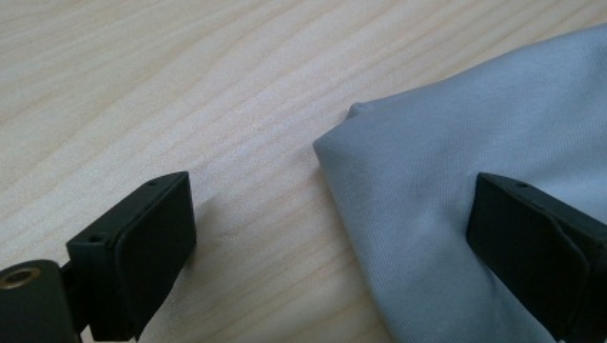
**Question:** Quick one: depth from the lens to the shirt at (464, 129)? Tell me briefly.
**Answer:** Approximately 0.093 meters.

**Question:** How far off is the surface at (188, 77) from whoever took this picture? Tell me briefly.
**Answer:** Close to 0.119 meters.

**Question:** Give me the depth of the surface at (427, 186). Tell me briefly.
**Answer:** It's 0.091 meters away.

